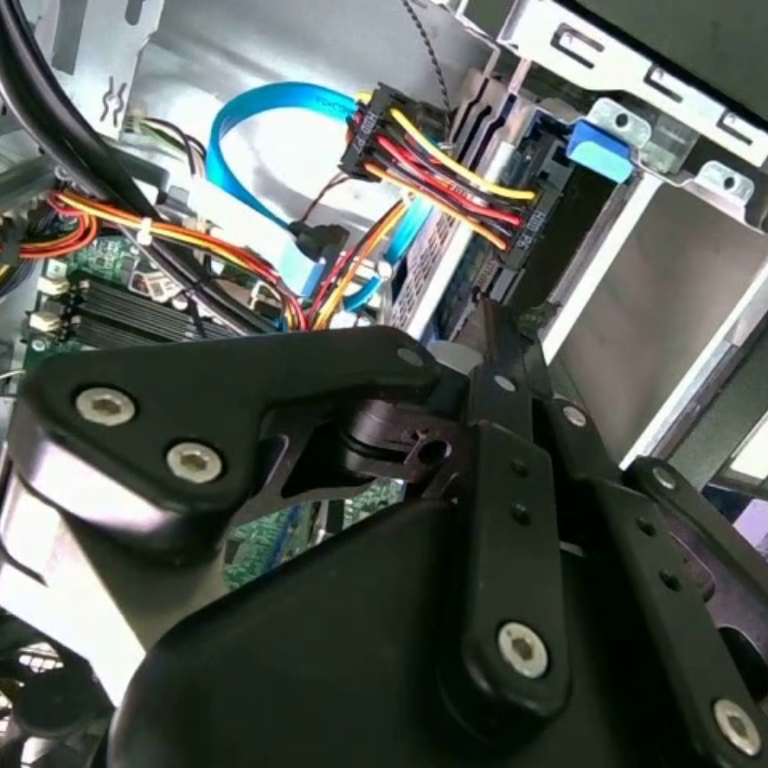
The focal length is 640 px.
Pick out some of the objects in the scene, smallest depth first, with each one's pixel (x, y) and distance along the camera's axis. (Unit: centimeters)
1. black power connector: [372, 119]; 16.0 cm
2. orange and red wire: [407, 159]; 16.3 cm
3. orange and red wire: [245, 260]; 23.7 cm
4. orange and red wire: [327, 303]; 26.6 cm
5. black cable: [47, 221]; 27.9 cm
6. green motherboard: [253, 549]; 40.6 cm

